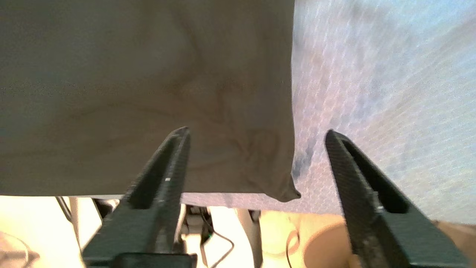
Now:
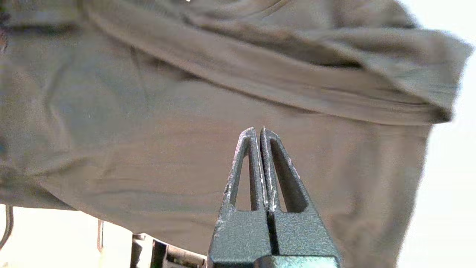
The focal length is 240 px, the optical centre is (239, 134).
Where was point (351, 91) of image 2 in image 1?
out of view
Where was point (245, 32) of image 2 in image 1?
out of view
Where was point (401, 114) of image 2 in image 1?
out of view
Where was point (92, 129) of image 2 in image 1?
out of view
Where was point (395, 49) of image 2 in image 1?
out of view
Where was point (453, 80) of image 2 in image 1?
out of view
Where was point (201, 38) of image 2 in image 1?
out of view
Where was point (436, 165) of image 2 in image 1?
out of view
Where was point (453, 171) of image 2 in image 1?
out of view
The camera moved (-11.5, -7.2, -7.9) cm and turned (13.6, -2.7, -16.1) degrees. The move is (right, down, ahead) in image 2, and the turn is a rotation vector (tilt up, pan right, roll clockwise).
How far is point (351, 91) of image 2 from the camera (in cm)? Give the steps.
In image 1: out of view, so can't triangulate
Depth by eye ≈ 21.9 cm
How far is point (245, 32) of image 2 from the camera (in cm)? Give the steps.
In image 1: out of view, so can't triangulate
Depth by eye ≈ 22.9 cm
